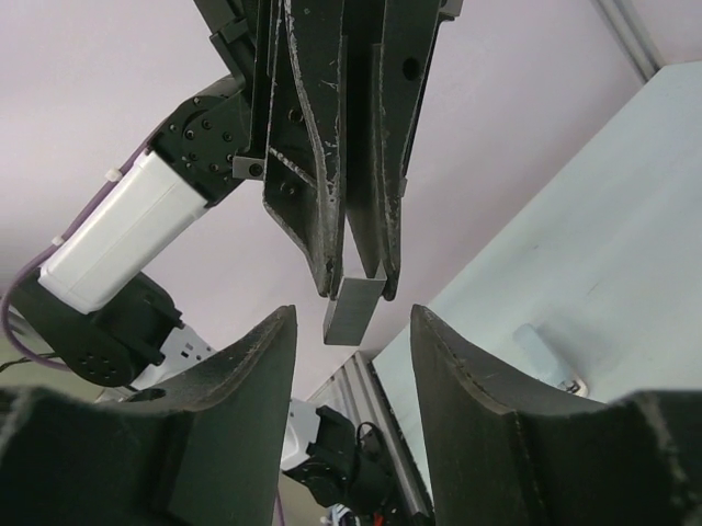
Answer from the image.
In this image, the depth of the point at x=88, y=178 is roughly 661 millimetres.
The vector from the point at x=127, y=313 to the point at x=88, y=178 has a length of 390 millimetres.
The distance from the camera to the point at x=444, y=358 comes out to 94 millimetres.
